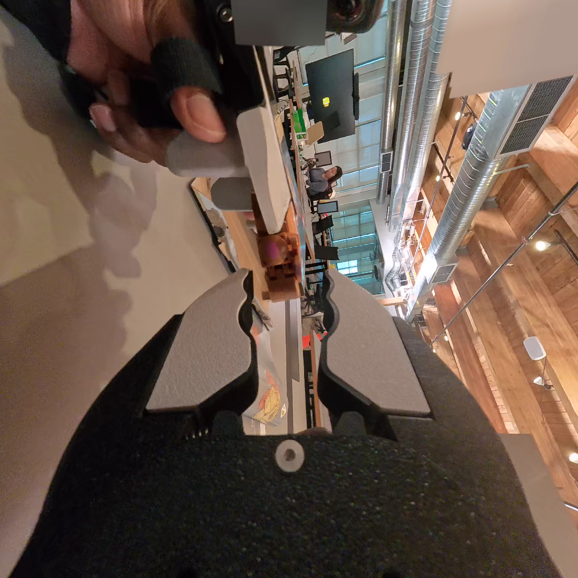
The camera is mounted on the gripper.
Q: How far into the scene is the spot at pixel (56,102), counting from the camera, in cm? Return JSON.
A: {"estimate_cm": 14.7}
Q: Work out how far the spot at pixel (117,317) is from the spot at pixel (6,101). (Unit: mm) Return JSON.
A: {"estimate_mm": 125}
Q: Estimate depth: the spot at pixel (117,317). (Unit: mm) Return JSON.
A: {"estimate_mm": 164}
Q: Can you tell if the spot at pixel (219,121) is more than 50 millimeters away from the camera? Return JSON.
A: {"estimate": true}
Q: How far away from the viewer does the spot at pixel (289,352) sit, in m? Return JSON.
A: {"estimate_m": 0.590}
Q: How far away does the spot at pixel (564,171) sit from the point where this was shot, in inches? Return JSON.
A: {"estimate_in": 92.2}
